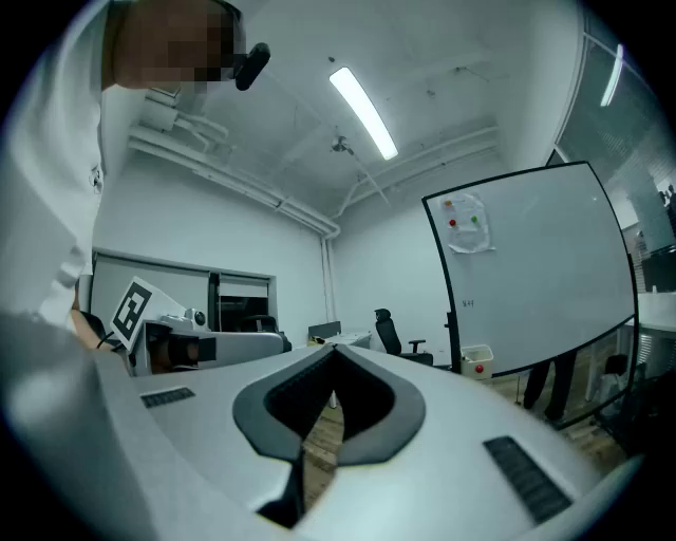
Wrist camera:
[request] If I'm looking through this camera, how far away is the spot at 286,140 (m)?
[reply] Roughly 1.89 m from the viewpoint.
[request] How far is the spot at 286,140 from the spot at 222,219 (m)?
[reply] It comes to 1.45 m.
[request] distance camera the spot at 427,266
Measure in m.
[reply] Close to 2.40 m.
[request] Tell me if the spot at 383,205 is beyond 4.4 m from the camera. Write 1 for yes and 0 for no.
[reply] 0
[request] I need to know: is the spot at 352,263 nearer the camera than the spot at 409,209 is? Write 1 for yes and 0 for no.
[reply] 0
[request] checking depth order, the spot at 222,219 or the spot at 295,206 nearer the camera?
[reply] That would be the spot at 222,219.
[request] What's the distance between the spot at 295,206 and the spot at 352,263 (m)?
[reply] ~1.52 m
